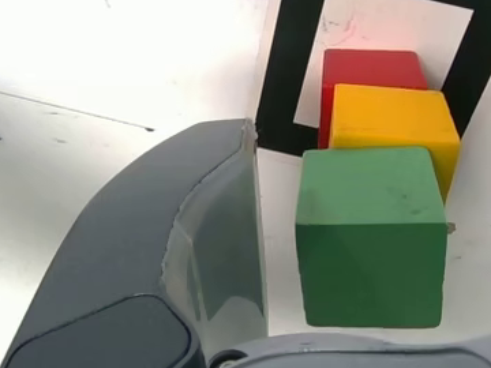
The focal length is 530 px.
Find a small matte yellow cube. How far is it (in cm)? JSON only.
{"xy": [375, 117], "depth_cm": 18.2}
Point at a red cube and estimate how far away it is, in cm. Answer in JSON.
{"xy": [344, 67], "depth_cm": 22.0}
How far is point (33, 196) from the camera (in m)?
0.310
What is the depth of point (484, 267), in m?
0.290
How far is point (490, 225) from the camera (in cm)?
27.5
